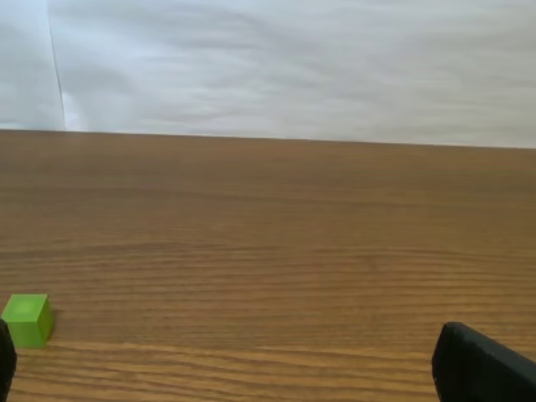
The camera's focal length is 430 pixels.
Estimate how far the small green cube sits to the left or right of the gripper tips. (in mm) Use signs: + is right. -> -136
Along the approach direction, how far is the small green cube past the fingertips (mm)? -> 152
